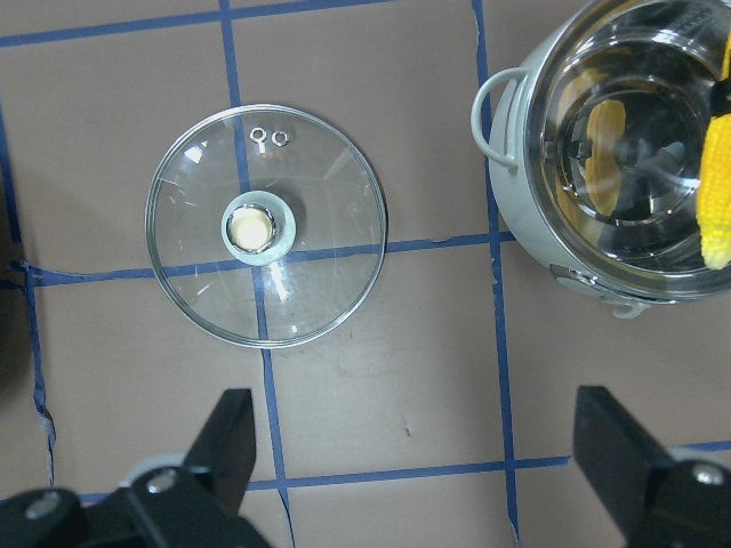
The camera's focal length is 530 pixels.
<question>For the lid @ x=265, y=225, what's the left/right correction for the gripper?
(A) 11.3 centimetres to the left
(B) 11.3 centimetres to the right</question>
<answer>A</answer>
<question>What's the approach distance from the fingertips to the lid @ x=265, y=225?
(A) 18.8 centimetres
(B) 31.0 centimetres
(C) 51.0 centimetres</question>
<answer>B</answer>
